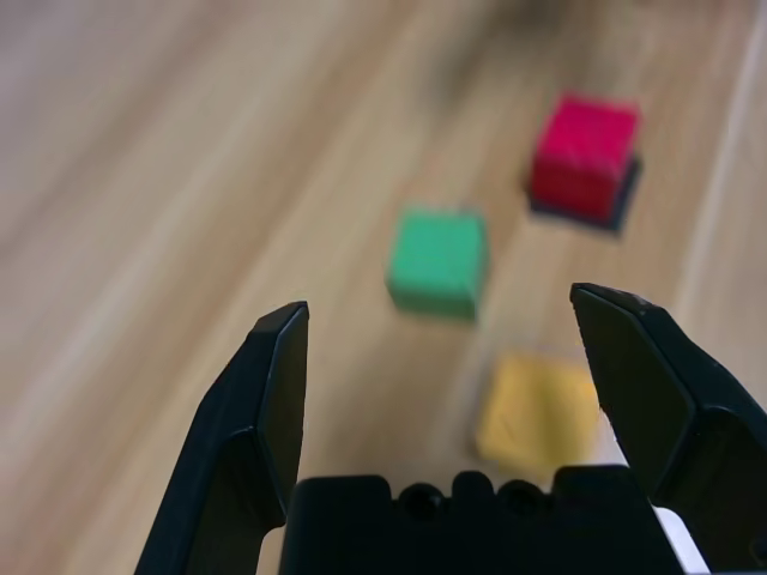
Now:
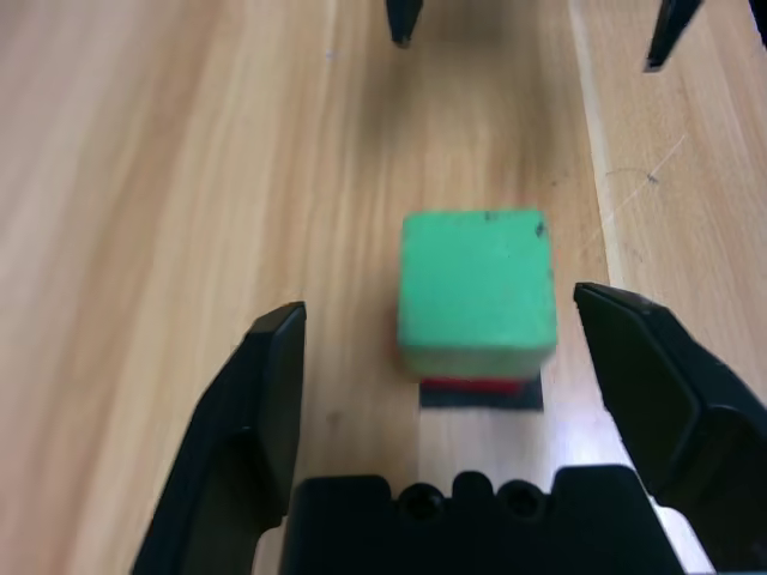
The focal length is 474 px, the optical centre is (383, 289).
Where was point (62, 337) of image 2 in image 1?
[288, 129]
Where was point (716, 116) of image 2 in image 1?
out of view
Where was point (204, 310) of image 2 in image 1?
[384, 132]
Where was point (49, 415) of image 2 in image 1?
[267, 171]
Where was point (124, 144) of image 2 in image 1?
[362, 19]
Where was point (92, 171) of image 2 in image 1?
[336, 34]
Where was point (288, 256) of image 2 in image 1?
[453, 110]
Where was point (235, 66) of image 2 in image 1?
out of view
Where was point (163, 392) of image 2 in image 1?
[341, 174]
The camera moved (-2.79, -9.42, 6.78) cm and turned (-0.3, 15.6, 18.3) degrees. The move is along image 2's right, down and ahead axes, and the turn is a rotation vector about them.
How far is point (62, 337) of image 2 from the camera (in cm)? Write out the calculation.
Match in image 1: (288, 129)
Lens distortion: small
With the camera's turn undone = (288, 129) rotated by (0.3, -15.6, -18.3) degrees = (90, 172)
Shift in y = 172 - 337 = -165 px
Pixels from centre = 172 - 289 = -117 px
Depth = (focal length · move down - pixels from centre · move ahead) / shift = (474 · (-9.42) - (-117) · 6.78) / (-165) = (-4465.08 - (-793.26)) / (-165) = -3671.82 / (-165) = 22.3 cm
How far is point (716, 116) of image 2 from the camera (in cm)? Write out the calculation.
Match in image 1: out of view, so can't triangulate
Depth by eye ≈ 22.5 cm
